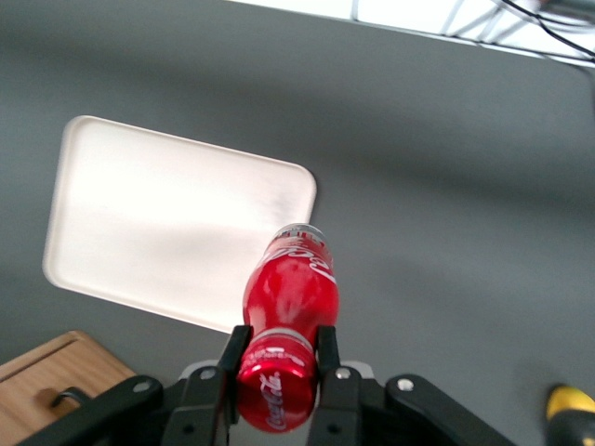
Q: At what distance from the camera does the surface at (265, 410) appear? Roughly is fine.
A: Around 5in
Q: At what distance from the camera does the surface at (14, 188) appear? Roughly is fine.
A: Around 21in
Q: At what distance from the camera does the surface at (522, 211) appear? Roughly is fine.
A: Around 19in
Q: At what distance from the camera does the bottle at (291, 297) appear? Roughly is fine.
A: Around 6in
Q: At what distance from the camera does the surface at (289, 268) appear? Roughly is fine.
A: Around 7in
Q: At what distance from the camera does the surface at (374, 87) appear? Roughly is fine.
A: Around 19in
